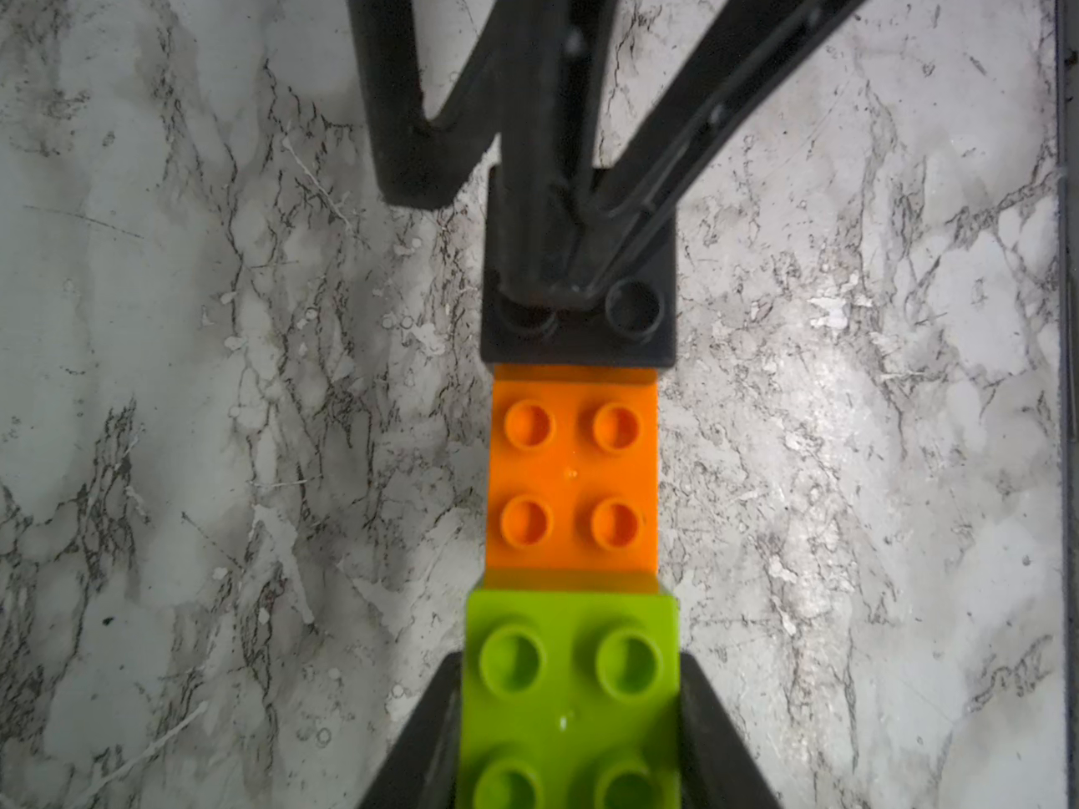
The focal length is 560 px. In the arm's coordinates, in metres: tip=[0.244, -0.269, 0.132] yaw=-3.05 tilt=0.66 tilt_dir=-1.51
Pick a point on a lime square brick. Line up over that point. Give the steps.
Lime square brick: at (571, 659)
Spot straight below the gripper: (560, 678)
Gap right in the picture ≈ 0.001 m
Gap up in the picture ≈ 0.007 m
Picture right, in the arm's axes = (cos(yaw), sin(yaw)) = (cos(-3.05), sin(-3.05)) = (-0.996, -0.091)
Picture up, in the arm's axes = (-sin(yaw), cos(yaw)) = (0.091, -0.996)
Move = gap right × picture right + gap up × picture up = 0.001 × (-0.996, -0.091) + 0.007 × (0.091, -0.996) = (0.000, -0.007) m
New position = tip + move = (0.244, -0.269) + (0.000, -0.007) = (0.244, -0.276) m
Length of the move = √(0.000² + (-0.007)²) = 0.007 m
Lined up to begin with (within 0.02 m)? 0.007 < 0.02, so yes
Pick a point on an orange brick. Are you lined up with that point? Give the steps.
Orange brick: at (571, 496)
Spot straight below the gripper: (560, 678)
Gap right in the picture ≈ 0.002 m
Gap up in the picture ≈ 0.028 m
Picture right, in the arm's axes = (cos(yaw), sin(yaw)) = (cos(-3.05), sin(-3.05)) = (-0.996, -0.091)
Picture up, in the arm's axes = (-sin(yaw), cos(yaw)) = (0.091, -0.996)
Move = gap right × picture right + gap up × picture up = 0.002 × (-0.996, -0.091) + 0.028 × (0.091, -0.996) = (0.001, -0.028) m
New position = tip + move = (0.244, -0.269) + (0.001, -0.028) = (0.245, -0.297) m
Length of the move = √(0.001² + (-0.028)²) = 0.028 m
Lined up (within 0.02 m)? 0.028 ≥ 0.02, so no
